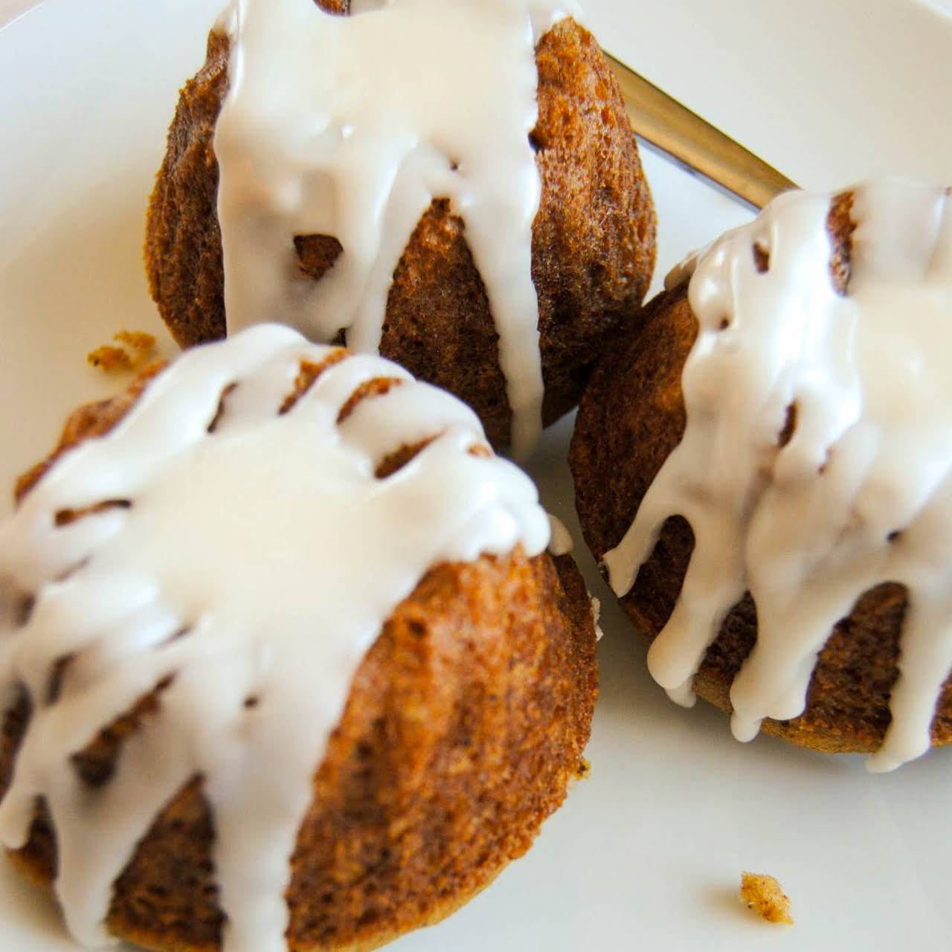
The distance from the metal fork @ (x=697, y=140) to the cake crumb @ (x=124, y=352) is 8 cm.
